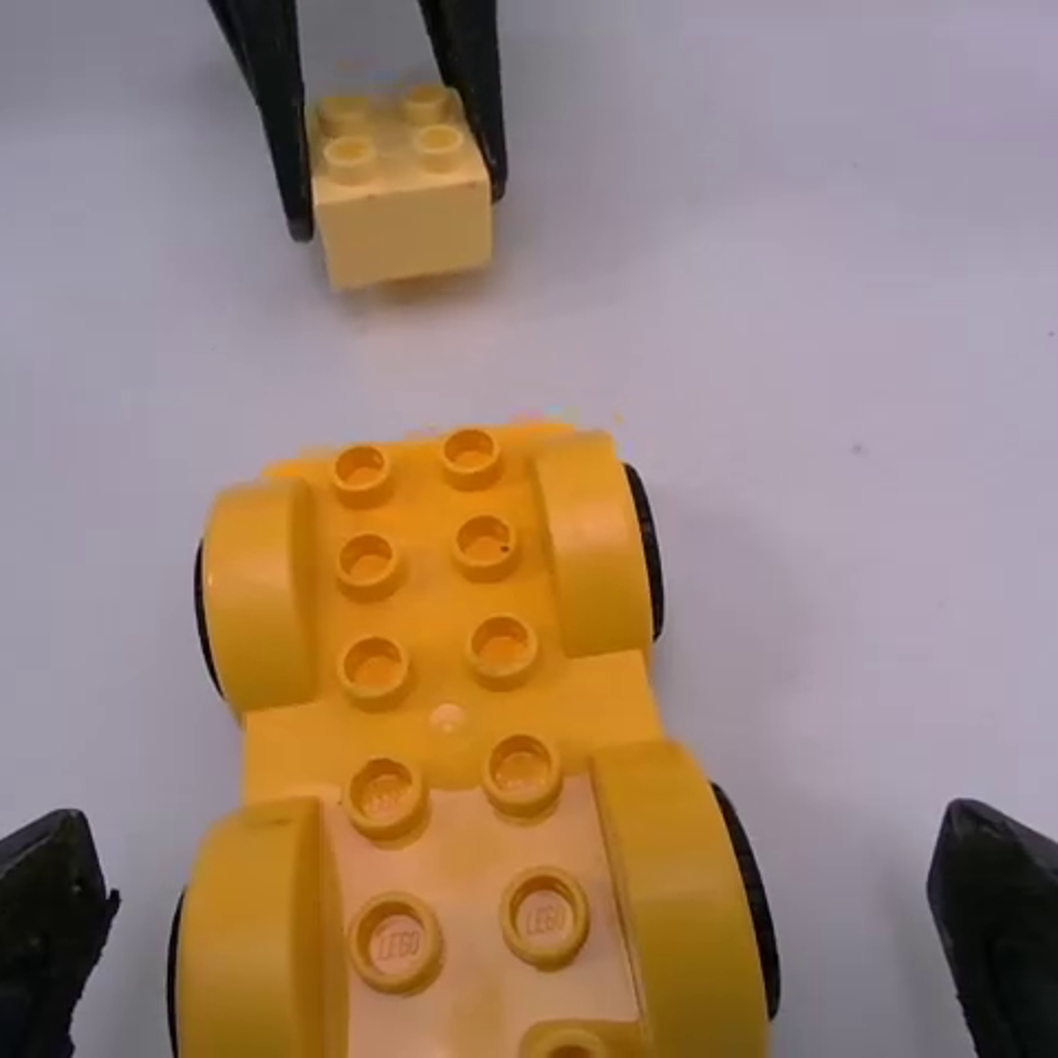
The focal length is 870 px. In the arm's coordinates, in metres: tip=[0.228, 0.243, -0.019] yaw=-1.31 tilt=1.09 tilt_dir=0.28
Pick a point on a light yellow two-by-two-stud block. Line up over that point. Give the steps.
Light yellow two-by-two-stud block: pixel (400, 166)
Where the gripper would land: (519, 860)
Gap right in the picture: about -0.020 m
Gap up in the picture: about 0.123 m
Picture right, in the arm's axes = (cos(yaw), sin(yaw)) = (cos(-1.31), sin(-1.31)) = (0.258, -0.966)
Picture up, in the arm's axes = (-sin(yaw), cos(yaw)) = (0.966, 0.258)
Move = gap right * picture right + gap up * picture up = -0.020 * (0.258, -0.966) + 0.123 * (0.966, 0.258) = (0.114, 0.051) m
Target = tip + move = (0.228, 0.243) + (0.114, 0.051) = (0.342, 0.294) m
Length of the move = sqrt(0.114^2 + 0.051^2) = 0.125 m
Lined up before the move (within 0.02 m)? 0.125 >= 0.02, so no
